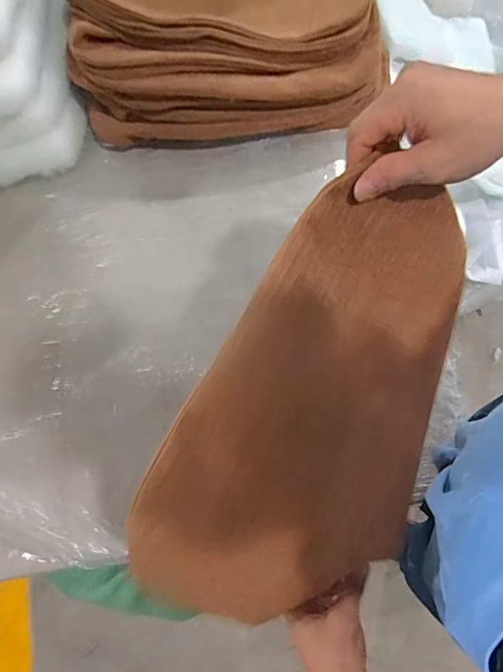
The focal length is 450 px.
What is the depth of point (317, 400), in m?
0.386
